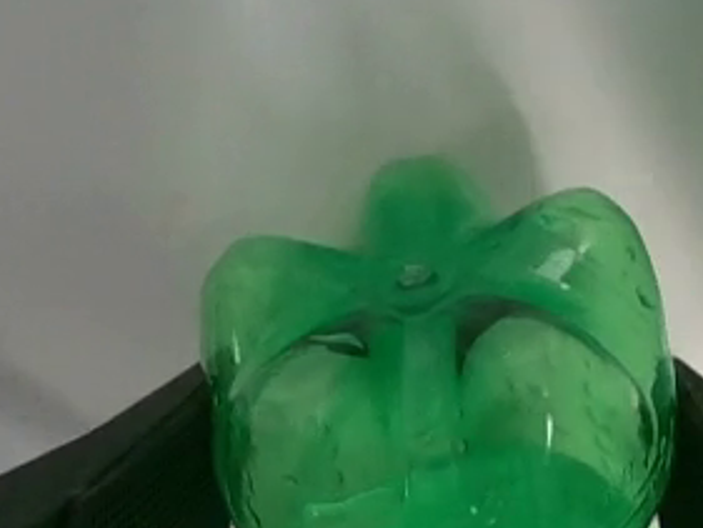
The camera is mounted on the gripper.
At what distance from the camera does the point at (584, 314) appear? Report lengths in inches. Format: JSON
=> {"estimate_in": 4.5}
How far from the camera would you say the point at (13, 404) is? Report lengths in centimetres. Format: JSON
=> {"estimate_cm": 15.4}
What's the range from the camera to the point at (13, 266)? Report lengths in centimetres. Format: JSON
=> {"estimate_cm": 14.2}
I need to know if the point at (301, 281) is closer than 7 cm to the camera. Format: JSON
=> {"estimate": false}
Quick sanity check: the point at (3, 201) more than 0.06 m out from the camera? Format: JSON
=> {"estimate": true}
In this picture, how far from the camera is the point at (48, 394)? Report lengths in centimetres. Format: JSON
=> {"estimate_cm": 15.5}
